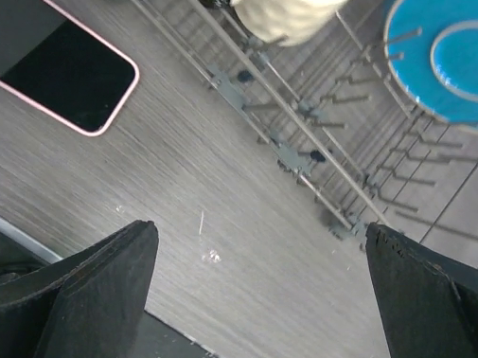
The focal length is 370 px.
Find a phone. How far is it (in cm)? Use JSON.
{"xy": [25, 44], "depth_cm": 28.6}
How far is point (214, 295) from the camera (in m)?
0.392
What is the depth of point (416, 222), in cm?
49.4
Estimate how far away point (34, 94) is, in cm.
29.4
